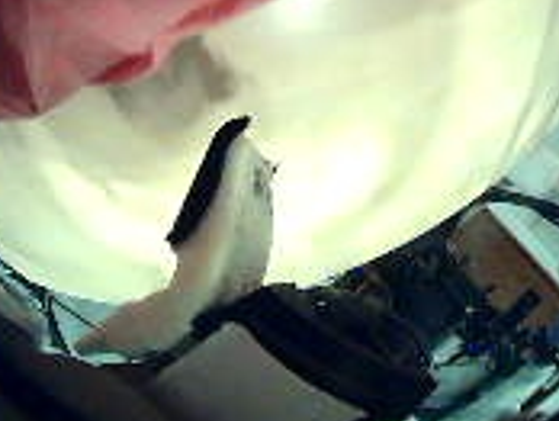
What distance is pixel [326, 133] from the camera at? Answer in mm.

Roughly 105 millimetres.

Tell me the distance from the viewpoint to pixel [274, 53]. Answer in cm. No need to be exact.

Roughly 7 centimetres.

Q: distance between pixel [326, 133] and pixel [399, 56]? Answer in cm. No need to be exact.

Roughly 5 centimetres.

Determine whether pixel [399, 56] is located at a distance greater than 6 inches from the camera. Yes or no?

No.

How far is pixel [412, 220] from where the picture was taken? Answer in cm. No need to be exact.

Roughly 25 centimetres.

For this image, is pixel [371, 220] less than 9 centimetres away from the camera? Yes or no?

No.

